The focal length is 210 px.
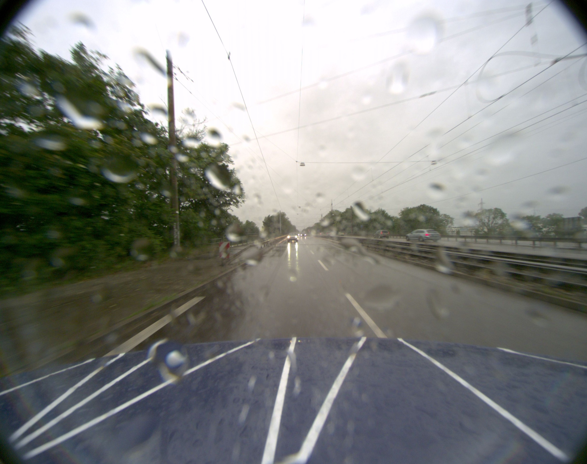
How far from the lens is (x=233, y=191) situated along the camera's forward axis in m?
19.2

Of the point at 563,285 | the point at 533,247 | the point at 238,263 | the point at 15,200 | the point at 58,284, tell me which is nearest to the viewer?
the point at 15,200

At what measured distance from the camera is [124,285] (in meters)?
6.59

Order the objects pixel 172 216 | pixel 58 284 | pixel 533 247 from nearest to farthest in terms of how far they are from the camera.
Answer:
1. pixel 58 284
2. pixel 172 216
3. pixel 533 247

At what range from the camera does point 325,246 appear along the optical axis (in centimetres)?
2319

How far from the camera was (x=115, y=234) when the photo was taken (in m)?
7.61

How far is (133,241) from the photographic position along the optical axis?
9047mm

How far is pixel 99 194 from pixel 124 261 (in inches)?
154

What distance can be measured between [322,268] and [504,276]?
6.40 meters

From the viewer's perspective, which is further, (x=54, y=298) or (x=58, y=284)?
(x=58, y=284)

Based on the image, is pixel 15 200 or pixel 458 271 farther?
pixel 458 271

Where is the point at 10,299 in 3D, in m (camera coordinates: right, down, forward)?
(-6.88, 1.59, 5.00)

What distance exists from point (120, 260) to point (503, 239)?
28504 mm

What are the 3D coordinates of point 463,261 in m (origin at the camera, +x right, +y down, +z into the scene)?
(7.89, 1.26, 9.63)

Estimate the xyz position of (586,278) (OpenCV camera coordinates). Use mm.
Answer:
(8849, 1327, 6258)

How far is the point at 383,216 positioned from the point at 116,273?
251 feet

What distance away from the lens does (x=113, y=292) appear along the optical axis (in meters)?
5.84

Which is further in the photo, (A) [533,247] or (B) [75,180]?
(A) [533,247]

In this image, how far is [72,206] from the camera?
6034 mm

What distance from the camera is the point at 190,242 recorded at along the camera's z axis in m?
14.2

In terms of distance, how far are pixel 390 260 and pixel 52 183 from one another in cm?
1269

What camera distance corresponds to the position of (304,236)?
7915cm

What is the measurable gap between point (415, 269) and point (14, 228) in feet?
42.3
